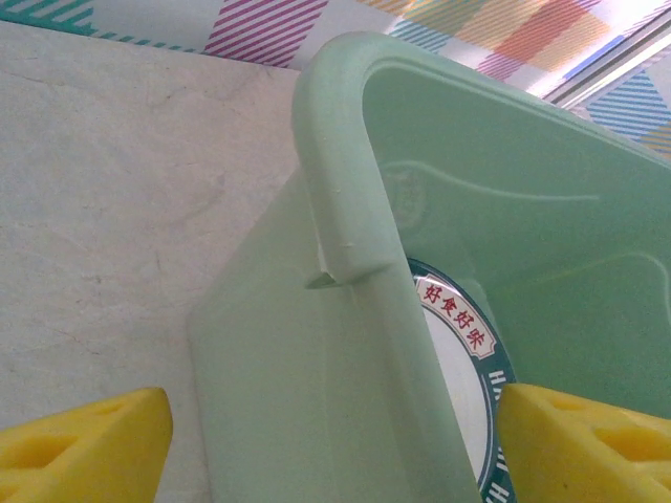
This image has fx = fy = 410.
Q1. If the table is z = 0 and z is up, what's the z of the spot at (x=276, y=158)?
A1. approximately 0 mm

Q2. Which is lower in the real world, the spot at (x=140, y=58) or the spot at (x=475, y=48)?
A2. the spot at (x=140, y=58)

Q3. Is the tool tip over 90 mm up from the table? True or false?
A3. true

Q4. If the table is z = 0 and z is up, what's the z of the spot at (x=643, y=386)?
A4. approximately 105 mm

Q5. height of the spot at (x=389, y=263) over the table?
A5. approximately 191 mm

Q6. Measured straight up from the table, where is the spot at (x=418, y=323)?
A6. approximately 191 mm

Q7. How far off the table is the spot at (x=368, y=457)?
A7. approximately 163 mm

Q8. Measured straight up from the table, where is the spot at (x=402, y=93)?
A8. approximately 182 mm

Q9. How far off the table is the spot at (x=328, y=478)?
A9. approximately 139 mm

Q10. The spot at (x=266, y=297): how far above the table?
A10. approximately 119 mm

